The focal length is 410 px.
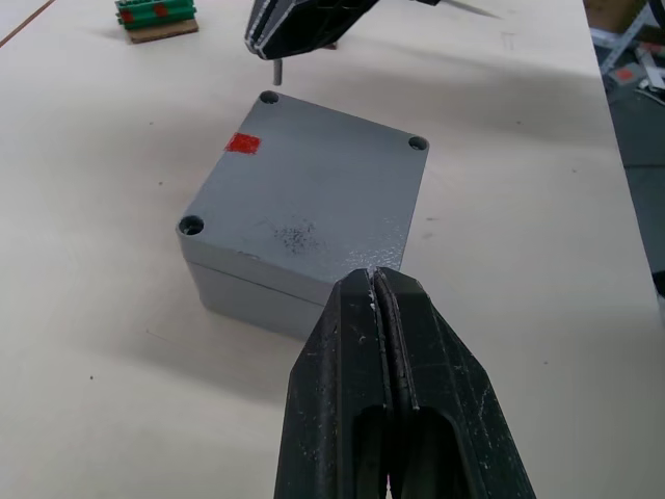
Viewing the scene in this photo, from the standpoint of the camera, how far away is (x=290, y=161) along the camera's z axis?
142mm

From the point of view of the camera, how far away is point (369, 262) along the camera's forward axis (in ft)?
0.388

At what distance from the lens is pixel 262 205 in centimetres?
13.2

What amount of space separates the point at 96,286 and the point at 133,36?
0.561 feet

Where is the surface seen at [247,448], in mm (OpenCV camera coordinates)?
(-28, 65, 133)

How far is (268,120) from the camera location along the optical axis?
0.148 meters

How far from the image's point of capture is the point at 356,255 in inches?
4.69

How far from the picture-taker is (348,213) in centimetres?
13.0

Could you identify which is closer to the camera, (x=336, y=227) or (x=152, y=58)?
(x=336, y=227)

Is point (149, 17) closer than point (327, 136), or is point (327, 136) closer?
point (327, 136)

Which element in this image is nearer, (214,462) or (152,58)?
(214,462)

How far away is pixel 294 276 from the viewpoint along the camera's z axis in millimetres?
116

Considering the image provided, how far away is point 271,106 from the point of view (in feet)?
0.512

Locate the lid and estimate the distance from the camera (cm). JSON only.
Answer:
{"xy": [301, 198], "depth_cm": 13.6}

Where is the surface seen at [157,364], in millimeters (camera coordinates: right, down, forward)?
(-62, 40, 143)

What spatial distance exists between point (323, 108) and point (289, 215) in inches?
1.98

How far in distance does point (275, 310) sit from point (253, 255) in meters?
0.030

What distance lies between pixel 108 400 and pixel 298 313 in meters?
0.071
